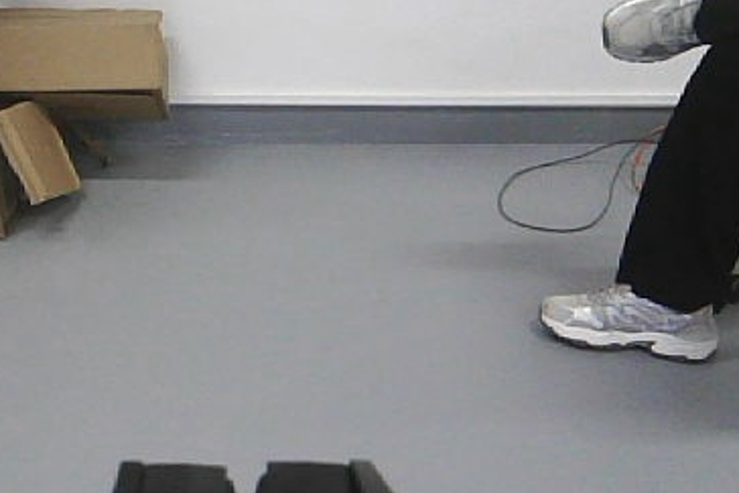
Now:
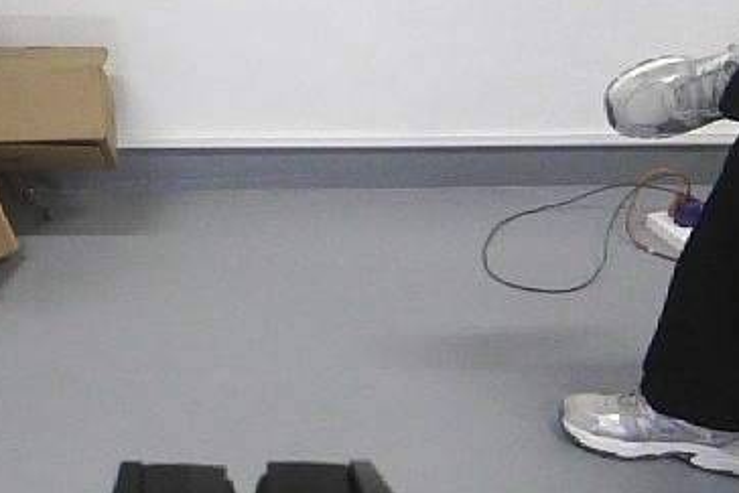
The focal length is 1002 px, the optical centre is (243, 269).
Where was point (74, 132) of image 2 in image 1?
[132, 83]
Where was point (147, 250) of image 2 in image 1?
[194, 192]
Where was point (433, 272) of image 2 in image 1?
[451, 213]
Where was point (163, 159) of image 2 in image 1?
[209, 115]
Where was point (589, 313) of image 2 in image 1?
[591, 247]
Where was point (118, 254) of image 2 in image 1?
[169, 195]
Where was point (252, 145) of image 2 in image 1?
[290, 102]
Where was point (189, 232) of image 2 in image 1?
[232, 178]
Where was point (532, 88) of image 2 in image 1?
[547, 51]
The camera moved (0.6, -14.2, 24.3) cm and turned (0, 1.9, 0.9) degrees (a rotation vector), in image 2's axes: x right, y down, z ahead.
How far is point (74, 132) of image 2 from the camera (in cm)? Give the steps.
Same point in image 1: (132, 83)
Lens distortion: small
Corrected for the turn = (132, 83) rotated by (0, -1.9, -0.9) degrees = (95, 84)
Disparity in y = 84 - 132 = -48 px
Pixels from centre = 84 - 269 = -185 px
Depth = (focal length * move down - pixels from centre * move ahead) / disparity = (1002 * (-14.2) - (-185) * 24.3) / (-48) = (-14228.4 - (-4495.5)) / (-48) = -9732.9 / (-48) = 202.8 cm
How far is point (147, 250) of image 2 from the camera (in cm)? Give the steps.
Same point in image 1: (194, 192)
Lens distortion: small
Corrected for the turn = (194, 192) rotated by (0, -1.9, -0.9) degrees = (159, 193)
Disparity in y = 193 - 250 = -57 px
Pixels from centre = 193 - 269 = -76 px
Depth = (focal length * move down - pixels from centre * move ahead) / disparity = (1002 * (-14.2) - (-76) * 24.3) / (-57) = (-14228.4 - (-1846.8)) / (-57) = -12381.6 / (-57) = 217.2 cm
